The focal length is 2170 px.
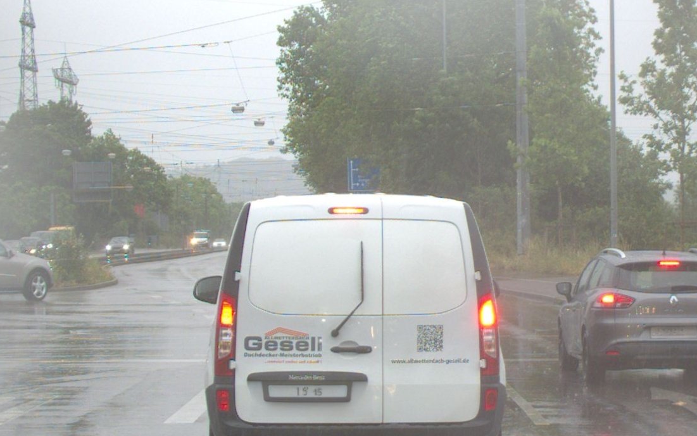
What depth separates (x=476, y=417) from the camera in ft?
40.3

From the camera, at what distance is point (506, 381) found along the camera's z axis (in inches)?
485

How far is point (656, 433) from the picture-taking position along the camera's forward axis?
22.6 m

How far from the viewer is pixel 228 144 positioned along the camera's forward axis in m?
12.3

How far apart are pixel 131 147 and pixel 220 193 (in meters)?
0.56

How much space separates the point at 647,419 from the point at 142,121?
11.4 metres

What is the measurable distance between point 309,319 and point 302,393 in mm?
430

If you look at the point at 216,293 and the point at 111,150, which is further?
the point at 216,293

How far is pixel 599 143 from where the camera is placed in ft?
237

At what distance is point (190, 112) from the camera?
40.4 feet

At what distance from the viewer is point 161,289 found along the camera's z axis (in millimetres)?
12360

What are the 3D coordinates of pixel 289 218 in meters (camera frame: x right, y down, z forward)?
(-0.34, 0.00, 12.37)

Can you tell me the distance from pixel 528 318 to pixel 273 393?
4.97 ft

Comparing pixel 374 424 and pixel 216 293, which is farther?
pixel 216 293

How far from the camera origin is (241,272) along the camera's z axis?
14.0 metres

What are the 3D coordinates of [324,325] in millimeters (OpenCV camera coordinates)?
(-137, 602, 12256)

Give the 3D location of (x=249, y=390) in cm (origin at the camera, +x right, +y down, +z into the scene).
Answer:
(-55, 96, 1220)

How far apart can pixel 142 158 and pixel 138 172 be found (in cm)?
16

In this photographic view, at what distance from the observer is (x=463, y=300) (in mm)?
12292

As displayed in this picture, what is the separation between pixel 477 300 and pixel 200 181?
1708 millimetres

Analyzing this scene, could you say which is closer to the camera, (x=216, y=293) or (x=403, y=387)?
(x=403, y=387)
